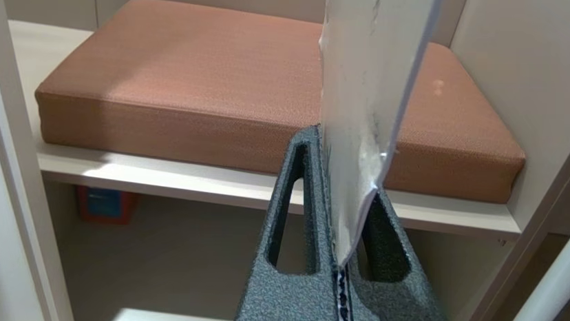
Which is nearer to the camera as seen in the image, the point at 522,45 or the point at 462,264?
the point at 522,45

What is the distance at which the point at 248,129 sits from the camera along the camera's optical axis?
594 millimetres

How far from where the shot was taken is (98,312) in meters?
0.81

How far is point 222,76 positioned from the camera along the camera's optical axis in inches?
25.96

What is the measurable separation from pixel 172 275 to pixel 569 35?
0.79 meters

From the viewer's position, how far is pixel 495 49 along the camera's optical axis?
76.5 centimetres

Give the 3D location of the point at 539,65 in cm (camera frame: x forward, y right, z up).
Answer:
(62.4, 35.7, 13.4)

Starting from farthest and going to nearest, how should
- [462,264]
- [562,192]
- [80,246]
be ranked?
[80,246], [462,264], [562,192]

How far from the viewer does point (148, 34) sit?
747 mm

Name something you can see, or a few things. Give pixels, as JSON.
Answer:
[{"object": "sign", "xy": [375, 20]}]

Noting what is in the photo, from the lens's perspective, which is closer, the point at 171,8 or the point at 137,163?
the point at 137,163

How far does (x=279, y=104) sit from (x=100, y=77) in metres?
0.25

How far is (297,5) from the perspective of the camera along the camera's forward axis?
0.93m

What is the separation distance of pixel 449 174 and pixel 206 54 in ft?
1.37

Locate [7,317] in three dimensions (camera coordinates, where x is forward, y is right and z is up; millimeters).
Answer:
(606, -388, -219)

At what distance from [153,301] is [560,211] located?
69.9 centimetres

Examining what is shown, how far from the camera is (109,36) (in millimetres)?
721

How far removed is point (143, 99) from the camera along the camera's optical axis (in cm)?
58.5
